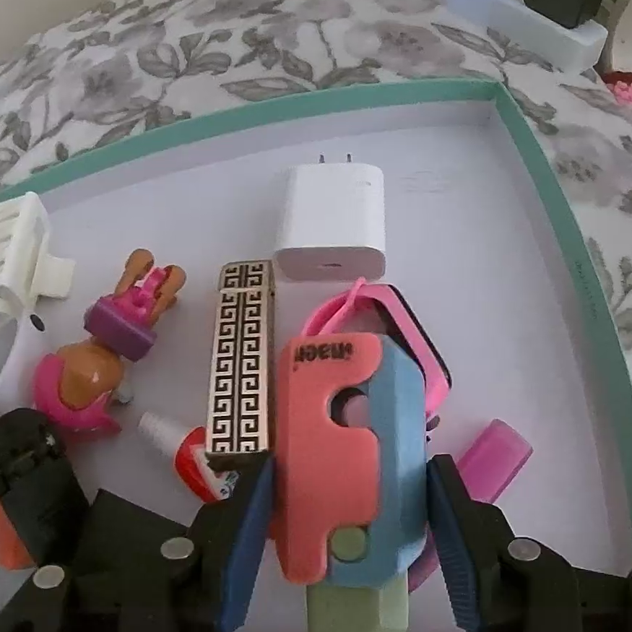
<question>Give your best guess for how wide the white charger at (334, 205) is. [cm] Just the number.</question>
<answer>3.9</answer>
